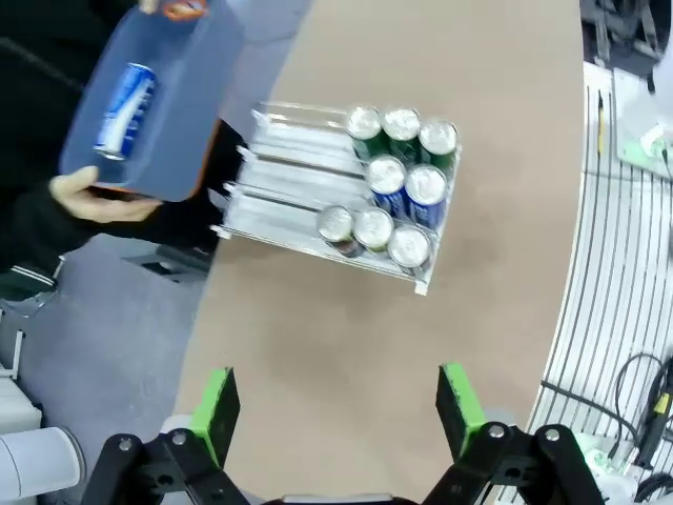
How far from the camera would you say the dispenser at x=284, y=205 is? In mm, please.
Approximately 654 millimetres

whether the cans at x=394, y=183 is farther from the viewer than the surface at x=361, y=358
No

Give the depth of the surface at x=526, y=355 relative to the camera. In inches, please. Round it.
Approximately 21 inches

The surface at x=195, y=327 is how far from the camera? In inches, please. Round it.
Approximately 26 inches

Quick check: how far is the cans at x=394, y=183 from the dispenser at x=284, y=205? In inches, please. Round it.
Approximately 10 inches

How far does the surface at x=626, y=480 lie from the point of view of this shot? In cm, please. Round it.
Approximately 46 centimetres

